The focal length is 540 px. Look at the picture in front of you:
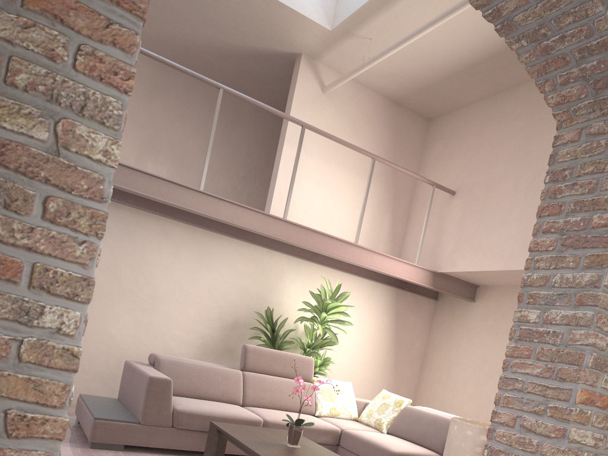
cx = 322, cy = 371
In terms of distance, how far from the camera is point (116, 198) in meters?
5.20

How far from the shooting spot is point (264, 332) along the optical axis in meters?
5.77

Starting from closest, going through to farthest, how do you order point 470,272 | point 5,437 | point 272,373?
point 5,437, point 272,373, point 470,272

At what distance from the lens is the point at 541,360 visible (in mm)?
2261

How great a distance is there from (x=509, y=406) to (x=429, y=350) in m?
5.03

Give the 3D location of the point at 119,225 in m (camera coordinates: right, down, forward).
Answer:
(-1.98, -1.43, 5.27)

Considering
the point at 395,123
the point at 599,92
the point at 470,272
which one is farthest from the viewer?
the point at 395,123

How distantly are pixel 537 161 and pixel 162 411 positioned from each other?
4.35 meters

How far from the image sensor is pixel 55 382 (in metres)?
1.18

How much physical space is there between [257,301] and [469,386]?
2767mm

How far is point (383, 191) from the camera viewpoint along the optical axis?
22.4 ft

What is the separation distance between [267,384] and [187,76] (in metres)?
4.64

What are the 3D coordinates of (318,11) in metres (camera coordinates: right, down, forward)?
(-0.04, -3.63, 5.42)

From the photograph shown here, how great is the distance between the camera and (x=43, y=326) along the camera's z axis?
3.77 feet

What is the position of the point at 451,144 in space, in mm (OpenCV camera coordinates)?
(1580, -2776, 6574)

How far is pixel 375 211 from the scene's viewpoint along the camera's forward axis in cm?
681

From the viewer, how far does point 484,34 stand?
5052mm

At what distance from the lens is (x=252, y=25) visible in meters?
5.72

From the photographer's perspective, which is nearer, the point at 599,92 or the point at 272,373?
the point at 599,92

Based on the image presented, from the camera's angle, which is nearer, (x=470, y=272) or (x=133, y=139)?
(x=470, y=272)

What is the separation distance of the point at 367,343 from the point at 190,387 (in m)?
2.85

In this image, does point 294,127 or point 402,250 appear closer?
point 294,127

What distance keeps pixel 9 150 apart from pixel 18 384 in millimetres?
474
